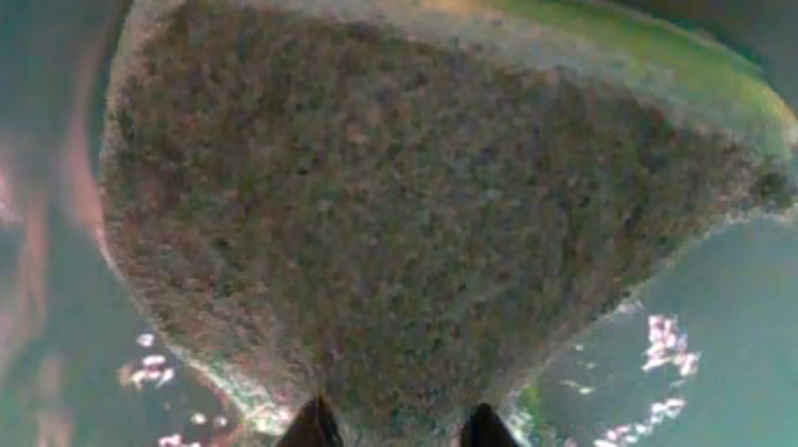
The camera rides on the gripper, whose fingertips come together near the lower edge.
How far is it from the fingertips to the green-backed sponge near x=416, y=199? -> approximately 3.9 centimetres
